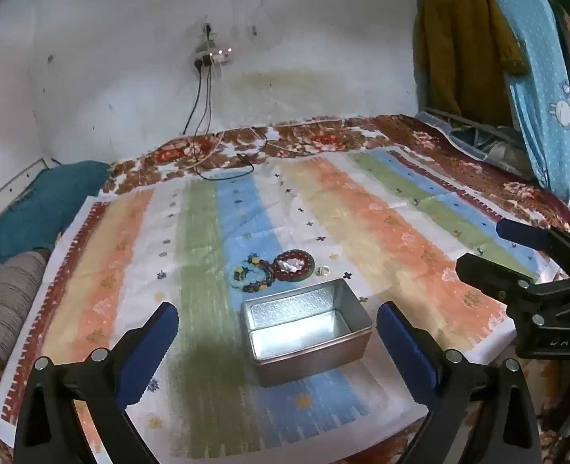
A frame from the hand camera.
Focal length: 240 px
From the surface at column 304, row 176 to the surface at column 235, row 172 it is 243 mm.
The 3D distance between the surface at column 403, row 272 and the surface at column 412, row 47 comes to 1395 mm.
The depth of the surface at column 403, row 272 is 407 mm.
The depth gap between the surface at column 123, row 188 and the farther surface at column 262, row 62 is 123 mm.
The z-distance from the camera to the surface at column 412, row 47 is 974 mm.
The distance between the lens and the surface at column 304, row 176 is 768 mm.
